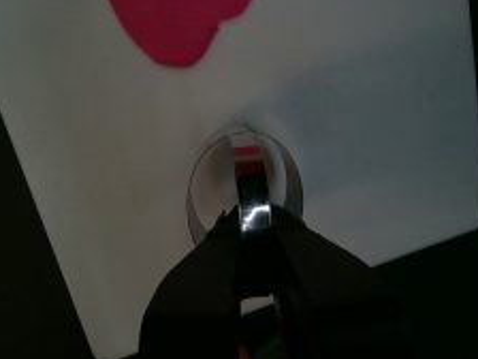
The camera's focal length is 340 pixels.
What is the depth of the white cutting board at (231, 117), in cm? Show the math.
Actual size ≈ 28.9 cm
Edges: (10, 137), (474, 96)
Apparent size = sqrt((474 - 10)^2 + (137 - 96)^2) = 466 px
Depth = focal length * actual size / apparent size = 340 * 28.9 / 466 = 21.1 cm
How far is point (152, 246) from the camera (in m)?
0.22
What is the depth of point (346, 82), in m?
0.20
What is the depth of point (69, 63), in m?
0.20
